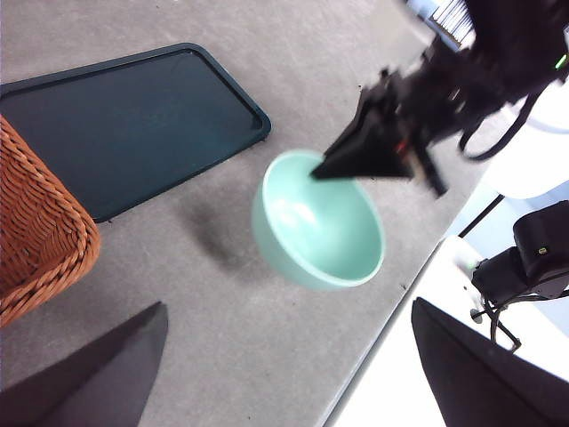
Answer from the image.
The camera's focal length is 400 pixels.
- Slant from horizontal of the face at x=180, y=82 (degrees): 1
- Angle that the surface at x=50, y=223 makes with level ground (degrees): 69
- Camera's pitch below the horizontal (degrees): 48
